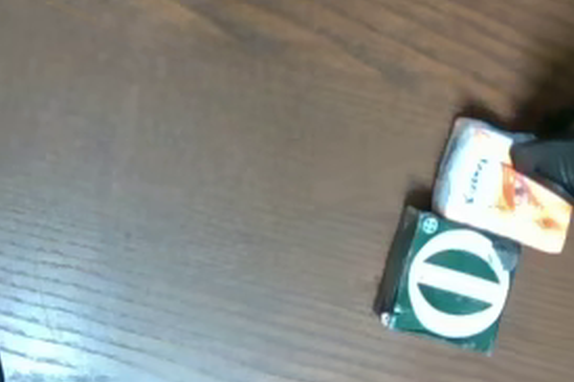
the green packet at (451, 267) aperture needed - 6.5 cm
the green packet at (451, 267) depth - 35.4 cm
